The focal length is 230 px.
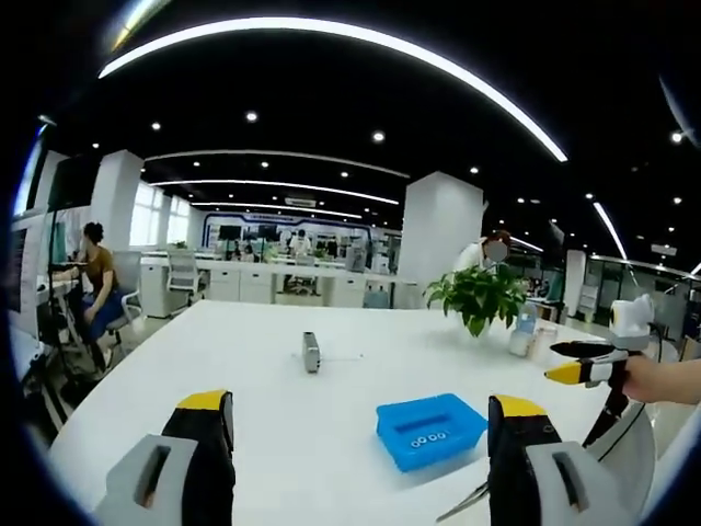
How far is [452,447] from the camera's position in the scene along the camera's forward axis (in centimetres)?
26.6

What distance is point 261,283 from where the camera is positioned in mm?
2409

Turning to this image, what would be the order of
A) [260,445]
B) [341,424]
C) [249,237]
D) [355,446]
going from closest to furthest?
1. [260,445]
2. [355,446]
3. [341,424]
4. [249,237]

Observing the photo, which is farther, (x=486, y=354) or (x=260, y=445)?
(x=486, y=354)

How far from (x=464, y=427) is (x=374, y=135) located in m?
3.143

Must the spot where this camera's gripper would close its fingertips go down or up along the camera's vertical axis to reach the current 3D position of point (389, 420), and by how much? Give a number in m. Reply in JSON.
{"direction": "down", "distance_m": 0.159}

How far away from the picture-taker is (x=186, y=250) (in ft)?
6.672

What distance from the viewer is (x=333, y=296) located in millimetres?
2756

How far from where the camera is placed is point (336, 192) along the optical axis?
471.7cm

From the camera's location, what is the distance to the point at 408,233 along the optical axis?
140.98 inches

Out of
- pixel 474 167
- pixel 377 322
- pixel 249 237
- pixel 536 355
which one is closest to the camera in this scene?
pixel 536 355

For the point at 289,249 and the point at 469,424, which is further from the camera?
the point at 289,249

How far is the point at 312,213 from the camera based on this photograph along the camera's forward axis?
5.317 meters

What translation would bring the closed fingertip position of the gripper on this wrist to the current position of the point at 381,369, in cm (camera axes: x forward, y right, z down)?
(46.5, 4.5, 16.8)

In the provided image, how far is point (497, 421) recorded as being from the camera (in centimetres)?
7.6

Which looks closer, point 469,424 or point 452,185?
point 469,424

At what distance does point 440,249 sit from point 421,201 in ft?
2.855

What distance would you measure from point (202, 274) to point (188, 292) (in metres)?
0.296

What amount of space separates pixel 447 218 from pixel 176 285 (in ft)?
11.613

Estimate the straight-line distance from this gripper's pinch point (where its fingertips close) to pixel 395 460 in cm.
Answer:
25.3

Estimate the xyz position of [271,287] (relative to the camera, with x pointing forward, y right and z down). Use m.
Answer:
(2.470, -1.044, 0.040)

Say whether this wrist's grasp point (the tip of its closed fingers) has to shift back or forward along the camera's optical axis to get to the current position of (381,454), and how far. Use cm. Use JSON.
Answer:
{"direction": "forward", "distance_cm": 17.2}

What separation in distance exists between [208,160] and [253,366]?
14.435 feet

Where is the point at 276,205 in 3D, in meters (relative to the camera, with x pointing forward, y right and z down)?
(5.177, -2.139, -1.939)

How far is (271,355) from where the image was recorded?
0.571 metres

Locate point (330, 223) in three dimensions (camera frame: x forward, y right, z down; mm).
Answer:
(5462, -808, -1492)

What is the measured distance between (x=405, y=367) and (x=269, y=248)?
5.148m
